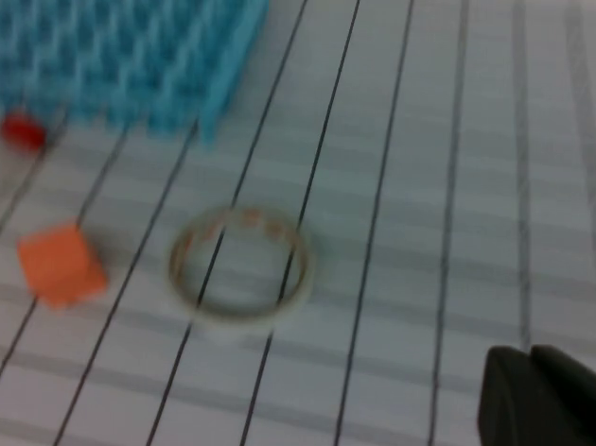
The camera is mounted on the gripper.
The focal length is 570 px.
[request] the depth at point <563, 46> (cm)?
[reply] ~51.0 centimetres
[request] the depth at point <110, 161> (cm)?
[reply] ~42.3 centimetres
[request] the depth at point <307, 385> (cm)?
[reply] ~32.4 centimetres
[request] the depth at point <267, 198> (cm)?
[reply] ~40.5 centimetres
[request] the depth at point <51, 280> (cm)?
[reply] ~32.3 centimetres
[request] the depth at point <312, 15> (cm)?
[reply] ~52.8 centimetres
